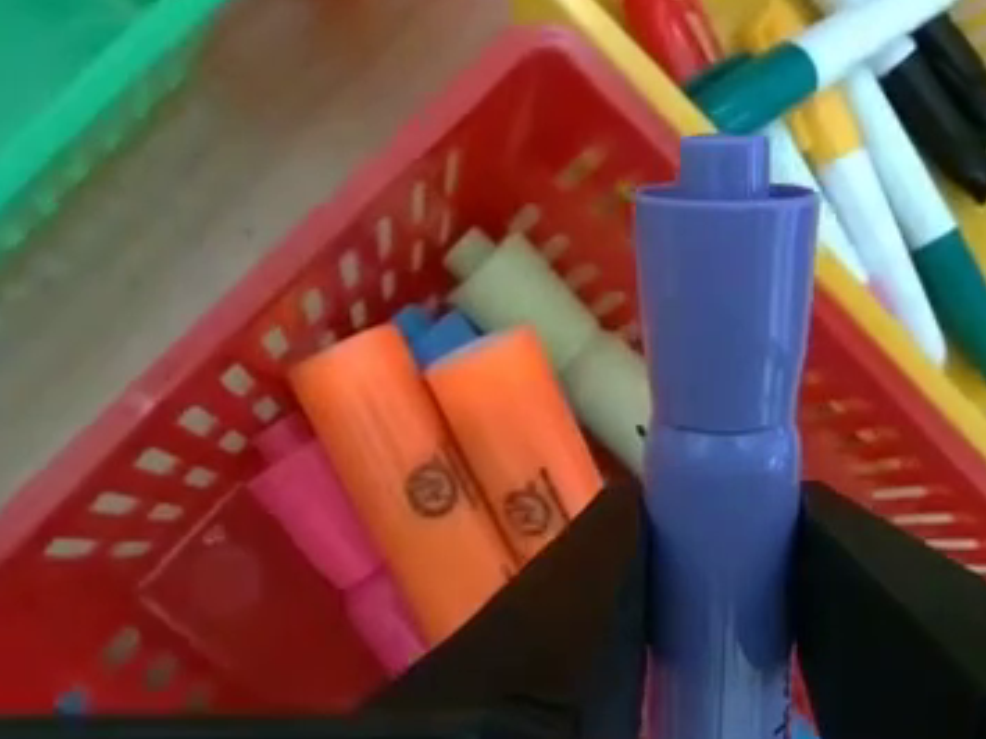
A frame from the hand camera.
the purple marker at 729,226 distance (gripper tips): 0.042 metres
